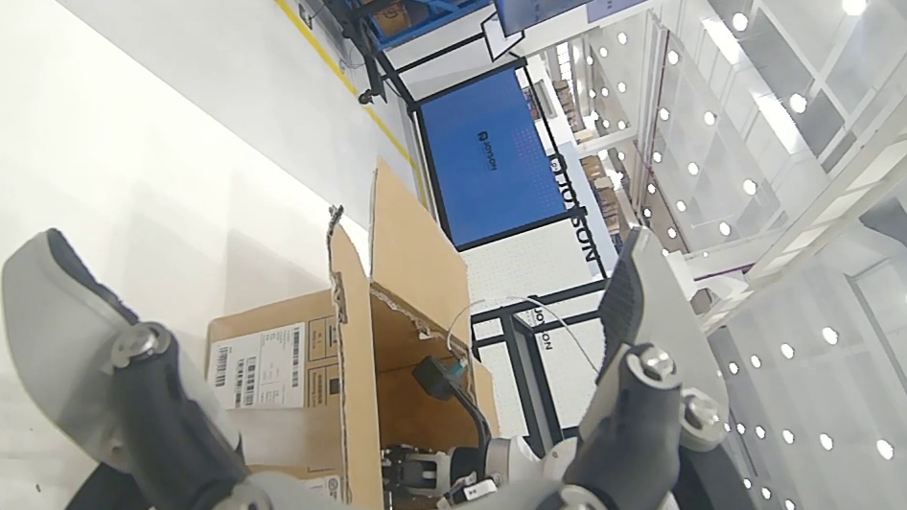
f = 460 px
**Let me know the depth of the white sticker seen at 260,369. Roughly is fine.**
35 centimeters.

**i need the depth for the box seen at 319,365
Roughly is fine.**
33 centimeters.

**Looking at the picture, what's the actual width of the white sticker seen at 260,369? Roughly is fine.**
6 centimeters.

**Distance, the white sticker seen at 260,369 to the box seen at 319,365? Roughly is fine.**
6 centimeters.

